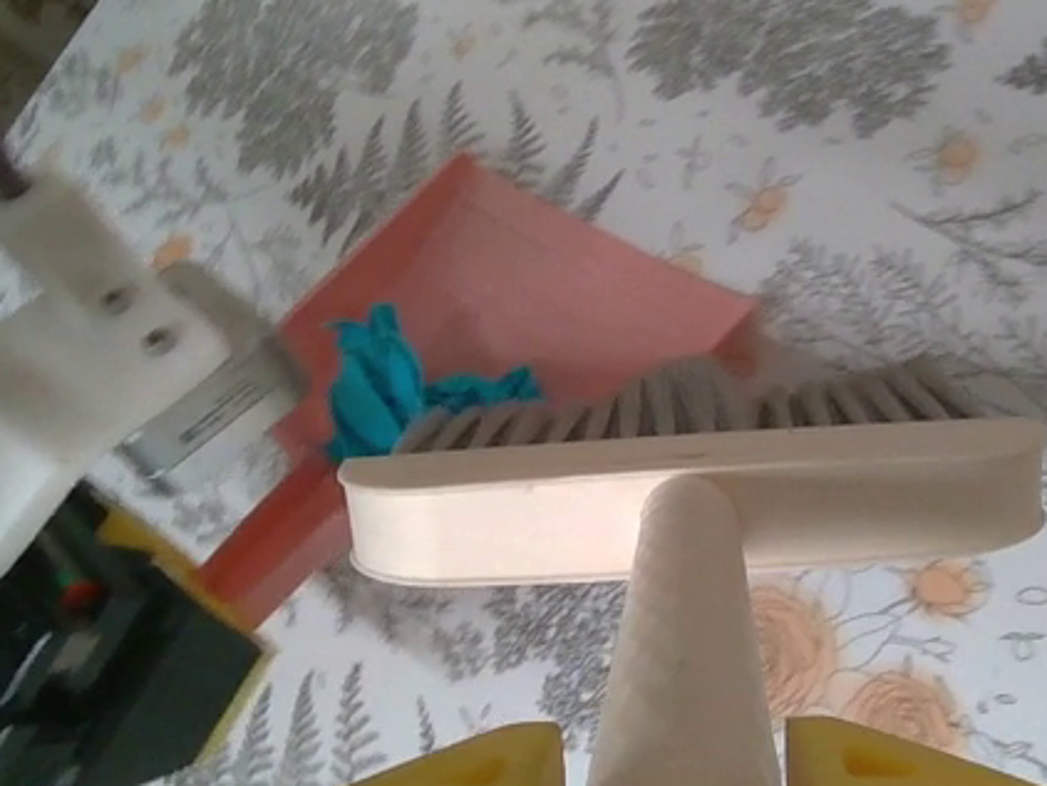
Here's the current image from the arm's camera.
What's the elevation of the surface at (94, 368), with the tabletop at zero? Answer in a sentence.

Its height is 144 millimetres.

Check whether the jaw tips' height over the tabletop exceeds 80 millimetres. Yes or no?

yes

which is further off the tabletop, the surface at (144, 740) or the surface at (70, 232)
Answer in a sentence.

The surface at (70, 232) is higher.

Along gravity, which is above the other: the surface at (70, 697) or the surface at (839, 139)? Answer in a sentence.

It's the surface at (70, 697).

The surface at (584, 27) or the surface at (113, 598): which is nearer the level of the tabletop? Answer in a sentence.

It's the surface at (584, 27).

